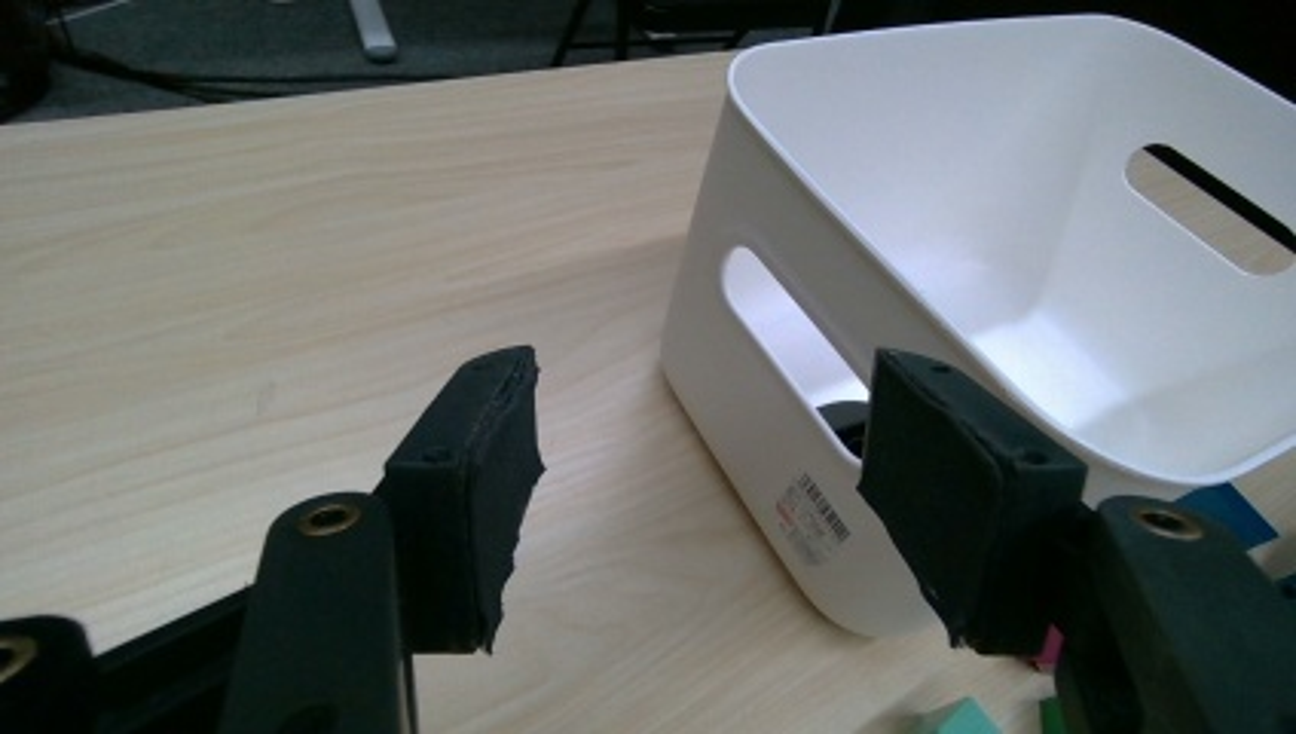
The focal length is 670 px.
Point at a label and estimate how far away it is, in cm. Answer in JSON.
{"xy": [817, 530], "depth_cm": 22.9}
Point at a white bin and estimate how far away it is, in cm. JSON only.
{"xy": [924, 221], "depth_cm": 36.8}
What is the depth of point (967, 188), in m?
0.356
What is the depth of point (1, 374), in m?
0.259
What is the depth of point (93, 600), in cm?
21.7
